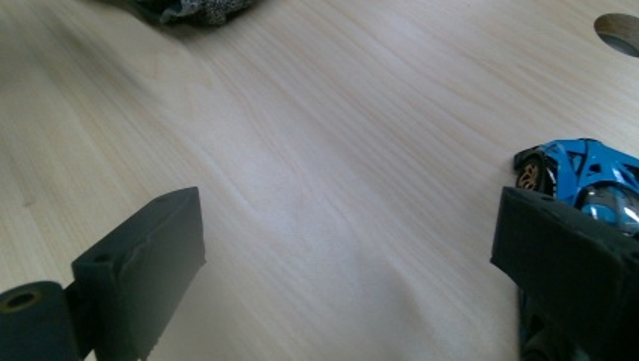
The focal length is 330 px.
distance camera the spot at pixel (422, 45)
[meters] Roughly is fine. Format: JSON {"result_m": 0.22}
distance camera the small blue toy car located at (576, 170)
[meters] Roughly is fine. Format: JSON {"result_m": 0.15}
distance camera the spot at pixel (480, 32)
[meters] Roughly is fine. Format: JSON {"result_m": 0.23}
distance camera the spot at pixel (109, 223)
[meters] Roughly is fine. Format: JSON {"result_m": 0.15}
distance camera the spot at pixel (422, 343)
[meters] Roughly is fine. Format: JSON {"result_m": 0.13}
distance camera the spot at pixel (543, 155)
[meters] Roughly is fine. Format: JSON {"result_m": 0.15}
